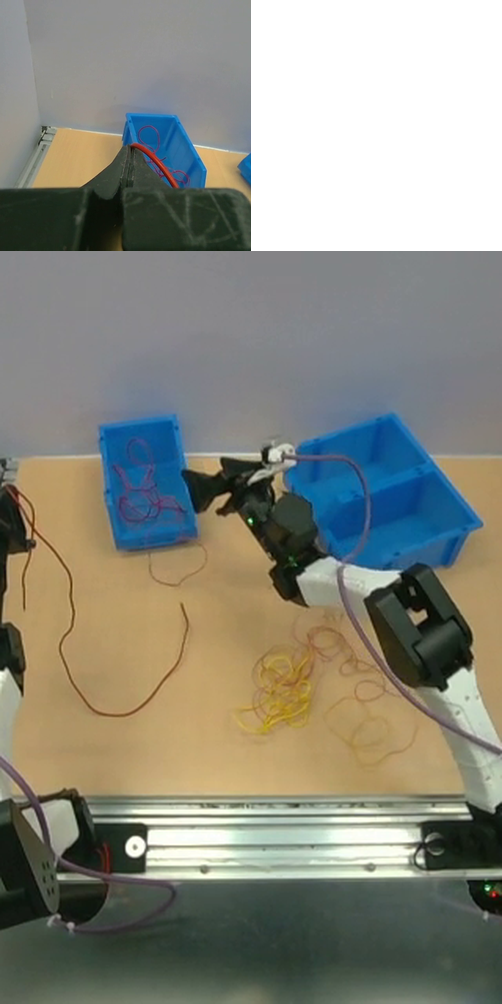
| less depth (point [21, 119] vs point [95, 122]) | point [21, 119] |
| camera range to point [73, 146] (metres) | 0.59 |
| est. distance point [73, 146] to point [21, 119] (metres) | 0.15 |
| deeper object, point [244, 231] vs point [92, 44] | point [92, 44] |
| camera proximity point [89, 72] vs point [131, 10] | point [131, 10] |
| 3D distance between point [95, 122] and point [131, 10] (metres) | 0.33 |
